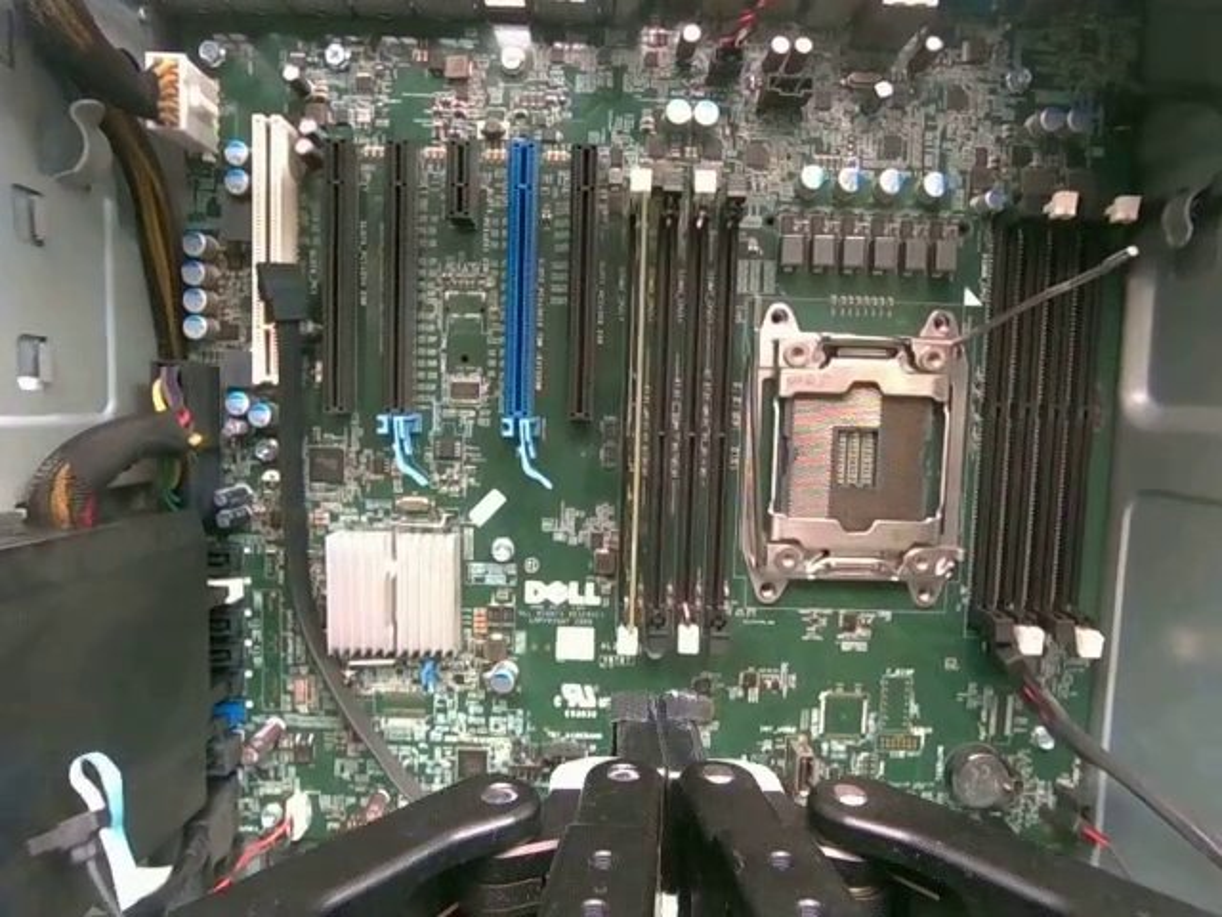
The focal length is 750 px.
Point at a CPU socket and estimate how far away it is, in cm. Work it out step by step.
Location: (854, 421)
Edge pixels: (850, 580), (857, 337)
Span in pixels = √((857 - 850)² + (580 - 337)²) = 243 px
Actual span ≈ 8.3 cm
Distance from the camera = focal length × actual span / span in pixels = 750 × 8.3 / 243 = 25.6 cm
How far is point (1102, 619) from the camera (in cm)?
26.3
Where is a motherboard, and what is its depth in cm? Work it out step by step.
Location: (663, 425)
Edge pixels: (227, 419), (1110, 421)
Span in pixels = √((1110 - 227)² + (421 - 419)²) = 883 px
Actual span ≈ 30.5 cm
Distance from the camera = focal length × actual span / span in pixels = 750 × 30.5 / 883 = 25.9 cm
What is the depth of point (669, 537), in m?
0.259
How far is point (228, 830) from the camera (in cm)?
26.0
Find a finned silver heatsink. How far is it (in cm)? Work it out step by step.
Location: (392, 581)
Edge pixels: (328, 594), (460, 591)
Span in pixels = √((460 - 328)² + (594 - 591)²) = 132 px
Actual span ≈ 4.5 cm
Distance from the camera = focal length × actual span / span in pixels = 750 × 4.5 / 132 = 25.6 cm
